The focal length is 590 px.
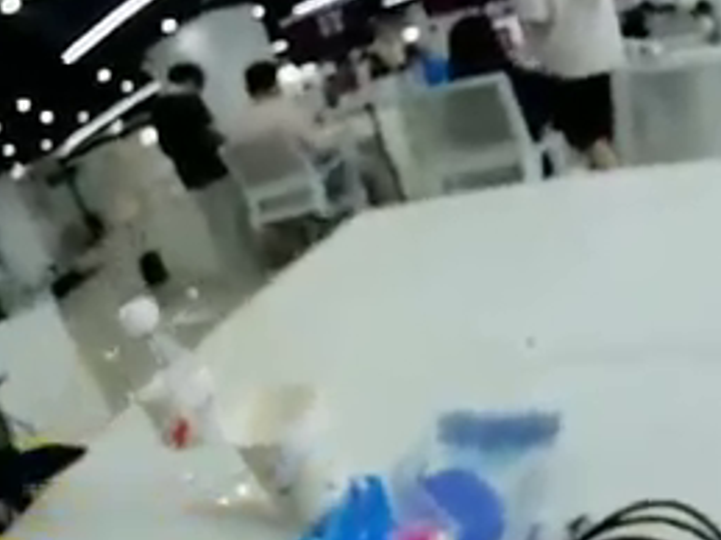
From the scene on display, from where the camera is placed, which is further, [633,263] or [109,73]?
[109,73]

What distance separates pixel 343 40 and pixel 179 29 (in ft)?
9.080

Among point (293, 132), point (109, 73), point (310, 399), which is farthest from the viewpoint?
point (109, 73)

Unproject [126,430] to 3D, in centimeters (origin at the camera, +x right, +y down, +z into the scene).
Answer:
(-28.3, 18.0, 65.0)

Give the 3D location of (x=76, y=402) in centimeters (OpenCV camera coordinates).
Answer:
(-102.7, 42.8, 191.5)

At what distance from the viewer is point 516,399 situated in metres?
0.435

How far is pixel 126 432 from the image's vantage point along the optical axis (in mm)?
644

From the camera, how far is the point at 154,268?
509.4 cm

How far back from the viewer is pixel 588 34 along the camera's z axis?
2.211 metres

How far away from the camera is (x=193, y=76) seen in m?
3.369

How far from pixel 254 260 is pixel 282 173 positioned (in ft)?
3.493

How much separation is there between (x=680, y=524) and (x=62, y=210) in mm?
5674

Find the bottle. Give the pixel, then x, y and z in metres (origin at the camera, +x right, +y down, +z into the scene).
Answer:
[168, 388], at (-0.139, 0.081, 0.405)

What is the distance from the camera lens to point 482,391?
1.515ft

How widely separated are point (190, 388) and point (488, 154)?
2.067m

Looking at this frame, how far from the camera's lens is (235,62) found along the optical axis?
18.376 ft

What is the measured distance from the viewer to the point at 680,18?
473.6 cm

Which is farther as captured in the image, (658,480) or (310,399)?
(310,399)
